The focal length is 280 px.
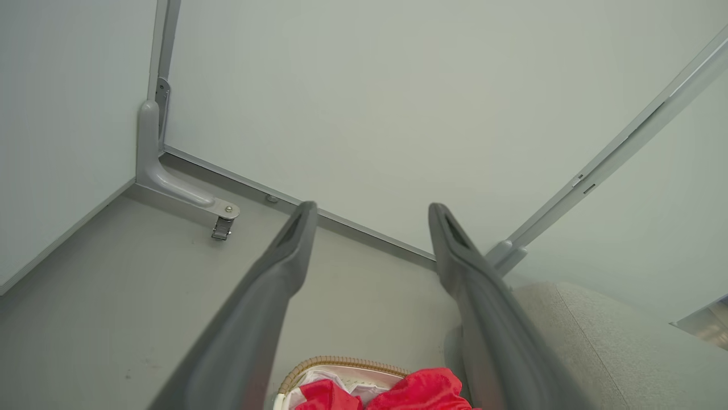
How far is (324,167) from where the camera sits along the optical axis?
0.706m

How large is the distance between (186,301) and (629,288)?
4.596 ft

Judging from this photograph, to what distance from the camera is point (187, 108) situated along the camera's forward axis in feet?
2.047

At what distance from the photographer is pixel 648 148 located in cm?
66.0

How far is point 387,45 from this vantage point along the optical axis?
548 millimetres

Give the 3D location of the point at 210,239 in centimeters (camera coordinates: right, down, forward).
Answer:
(-36.9, 5.7, 64.6)

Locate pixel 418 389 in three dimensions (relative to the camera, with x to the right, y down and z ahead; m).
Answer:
(0.086, 0.283, 0.440)

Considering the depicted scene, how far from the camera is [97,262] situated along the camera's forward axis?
492 mm

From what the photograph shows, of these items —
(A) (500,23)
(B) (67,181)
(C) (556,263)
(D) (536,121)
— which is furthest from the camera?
(C) (556,263)

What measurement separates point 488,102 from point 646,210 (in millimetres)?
621

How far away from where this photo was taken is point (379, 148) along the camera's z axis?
2.217ft

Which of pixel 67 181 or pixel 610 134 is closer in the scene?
pixel 67 181

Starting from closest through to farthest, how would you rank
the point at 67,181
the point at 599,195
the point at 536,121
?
the point at 67,181, the point at 536,121, the point at 599,195

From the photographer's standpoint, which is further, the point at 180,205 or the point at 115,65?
the point at 180,205

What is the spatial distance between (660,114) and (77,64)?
1.102 metres

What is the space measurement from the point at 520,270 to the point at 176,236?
1014mm

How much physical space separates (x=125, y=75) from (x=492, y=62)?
0.670 meters

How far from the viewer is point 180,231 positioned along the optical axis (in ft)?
2.053

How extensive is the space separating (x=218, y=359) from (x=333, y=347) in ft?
1.974

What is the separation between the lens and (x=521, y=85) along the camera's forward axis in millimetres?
586

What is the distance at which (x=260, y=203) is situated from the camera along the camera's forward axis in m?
0.810

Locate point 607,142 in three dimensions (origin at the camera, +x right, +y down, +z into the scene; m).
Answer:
(0.598, -0.182, 0.656)

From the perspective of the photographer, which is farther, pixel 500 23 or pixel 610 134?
pixel 610 134
